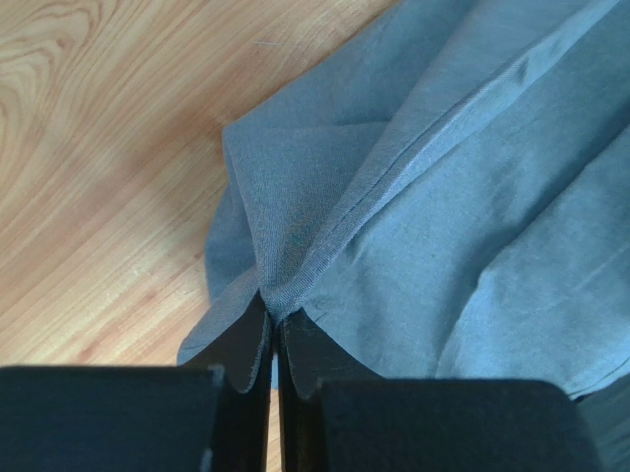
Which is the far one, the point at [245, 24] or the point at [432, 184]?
The point at [432, 184], I'd say.
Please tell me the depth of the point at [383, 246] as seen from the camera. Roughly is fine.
Close to 10 inches.
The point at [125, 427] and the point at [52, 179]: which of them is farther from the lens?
It would be the point at [52, 179].
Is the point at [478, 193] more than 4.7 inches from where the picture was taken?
yep
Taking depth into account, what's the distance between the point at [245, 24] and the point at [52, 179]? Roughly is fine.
It comes to 5 inches.
